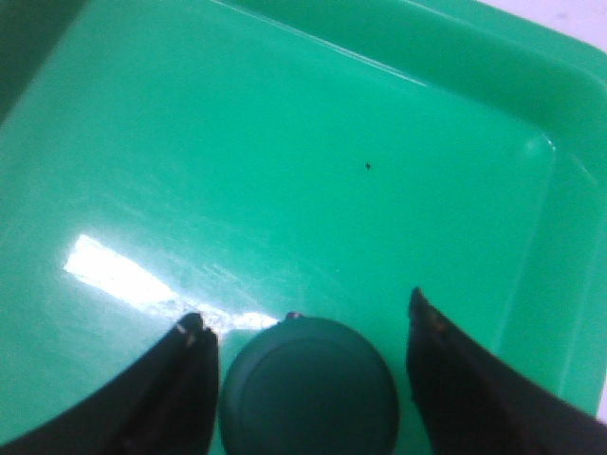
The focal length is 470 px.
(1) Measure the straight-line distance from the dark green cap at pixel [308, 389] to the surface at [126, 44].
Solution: 0.177 meters
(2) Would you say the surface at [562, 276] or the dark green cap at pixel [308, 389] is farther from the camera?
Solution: the surface at [562, 276]
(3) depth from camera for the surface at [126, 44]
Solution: 0.211 meters
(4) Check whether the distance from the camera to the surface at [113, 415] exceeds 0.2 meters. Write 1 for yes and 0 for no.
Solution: 0
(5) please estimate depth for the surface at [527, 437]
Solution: 0.063 meters
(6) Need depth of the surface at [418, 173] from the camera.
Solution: 0.202 meters
